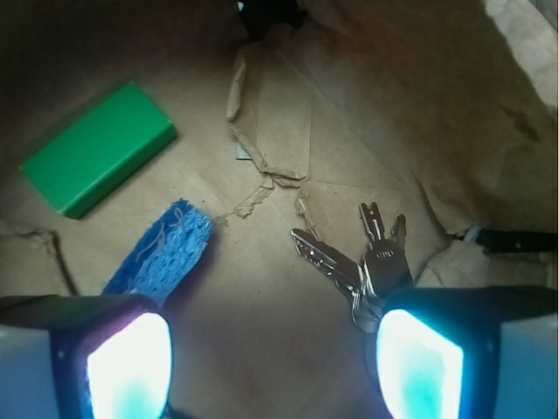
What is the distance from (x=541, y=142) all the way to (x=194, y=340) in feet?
0.49

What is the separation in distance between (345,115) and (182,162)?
0.09m

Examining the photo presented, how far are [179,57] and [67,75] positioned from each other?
0.05 m

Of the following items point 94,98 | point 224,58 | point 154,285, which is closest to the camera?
point 154,285

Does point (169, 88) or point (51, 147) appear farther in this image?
point (169, 88)

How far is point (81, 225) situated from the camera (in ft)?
0.41

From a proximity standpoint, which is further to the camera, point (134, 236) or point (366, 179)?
point (366, 179)

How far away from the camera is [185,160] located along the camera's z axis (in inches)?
5.50

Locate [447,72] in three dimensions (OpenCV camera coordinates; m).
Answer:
(0.071, -0.055, 0.107)

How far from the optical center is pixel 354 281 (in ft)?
0.44

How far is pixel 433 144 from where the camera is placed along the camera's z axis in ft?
0.45

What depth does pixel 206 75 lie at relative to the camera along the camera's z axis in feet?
0.48

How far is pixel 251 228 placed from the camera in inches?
5.50

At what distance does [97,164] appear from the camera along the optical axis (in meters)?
0.12

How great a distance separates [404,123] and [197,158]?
10.6 centimetres

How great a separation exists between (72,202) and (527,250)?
183 mm

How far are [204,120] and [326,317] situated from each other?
0.372 feet

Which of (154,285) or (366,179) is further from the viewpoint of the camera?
(366,179)

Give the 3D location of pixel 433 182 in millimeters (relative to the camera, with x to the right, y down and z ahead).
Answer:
(84, -16, 141)

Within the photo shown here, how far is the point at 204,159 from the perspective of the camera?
0.14 meters

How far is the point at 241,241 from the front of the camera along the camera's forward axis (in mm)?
138

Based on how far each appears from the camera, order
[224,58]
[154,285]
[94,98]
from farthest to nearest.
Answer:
[224,58] → [94,98] → [154,285]

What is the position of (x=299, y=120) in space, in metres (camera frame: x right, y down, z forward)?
(0.018, -0.050, 0.151)
